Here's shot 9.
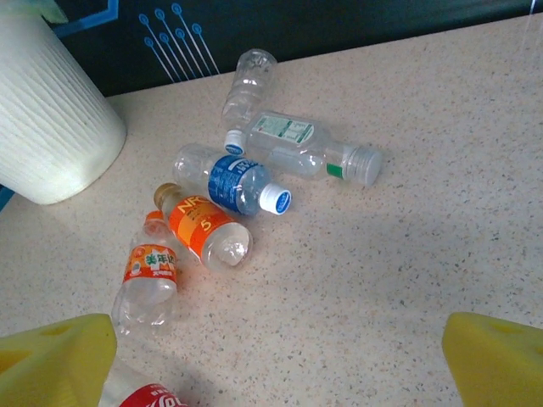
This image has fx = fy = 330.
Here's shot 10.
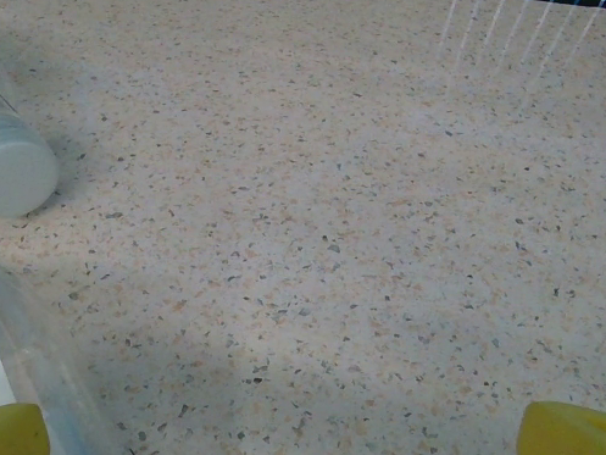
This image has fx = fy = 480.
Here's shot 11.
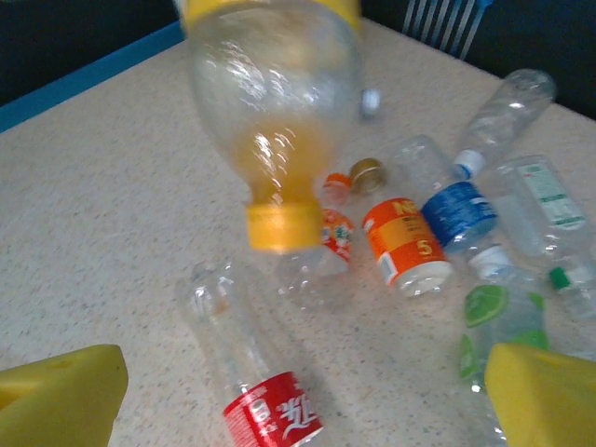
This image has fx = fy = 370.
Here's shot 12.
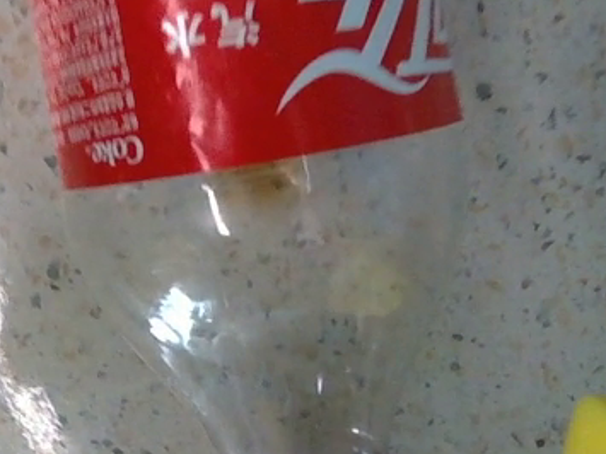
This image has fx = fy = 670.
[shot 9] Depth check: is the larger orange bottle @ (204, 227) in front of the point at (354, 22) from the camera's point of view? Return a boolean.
True
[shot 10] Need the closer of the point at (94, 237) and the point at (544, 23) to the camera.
Between the point at (94, 237) and the point at (544, 23), the one more in the foreground is the point at (94, 237).
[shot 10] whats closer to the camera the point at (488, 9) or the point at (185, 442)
Checking the point at (488, 9) against the point at (185, 442), the one with less depth is the point at (185, 442).
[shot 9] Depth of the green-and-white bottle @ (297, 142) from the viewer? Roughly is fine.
The range from the camera to the green-and-white bottle @ (297, 142) is 366 mm.
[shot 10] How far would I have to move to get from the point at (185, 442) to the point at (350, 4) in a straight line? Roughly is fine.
A string stretched from the point at (185, 442) to the point at (350, 4) would measure 324 mm.
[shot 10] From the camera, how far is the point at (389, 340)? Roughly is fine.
The point at (389, 340) is at a depth of 184 mm.
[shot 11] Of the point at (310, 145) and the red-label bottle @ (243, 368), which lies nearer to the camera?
Of the two, the point at (310, 145) and the red-label bottle @ (243, 368), the one nearest the camera is the point at (310, 145).
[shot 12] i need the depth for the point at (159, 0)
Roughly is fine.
The depth of the point at (159, 0) is 75 mm.
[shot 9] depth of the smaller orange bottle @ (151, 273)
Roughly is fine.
From the lens, the smaller orange bottle @ (151, 273) is about 341 mm away.
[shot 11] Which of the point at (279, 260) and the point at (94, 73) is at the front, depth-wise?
Comparing the point at (279, 260) and the point at (94, 73), the smaller distance from the camera belongs to the point at (279, 260).
